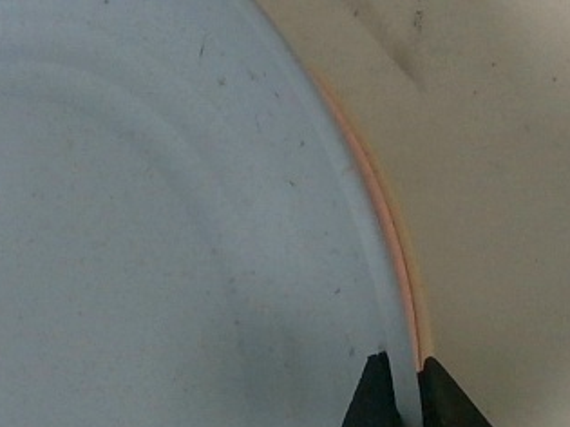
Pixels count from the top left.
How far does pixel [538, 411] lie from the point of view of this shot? 165 millimetres
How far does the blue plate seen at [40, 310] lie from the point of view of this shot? 146 millimetres
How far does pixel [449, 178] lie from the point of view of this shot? 185 millimetres
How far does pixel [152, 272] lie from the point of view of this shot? 137 millimetres
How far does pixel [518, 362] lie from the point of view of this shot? 169 millimetres
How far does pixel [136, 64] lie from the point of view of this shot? 141 millimetres
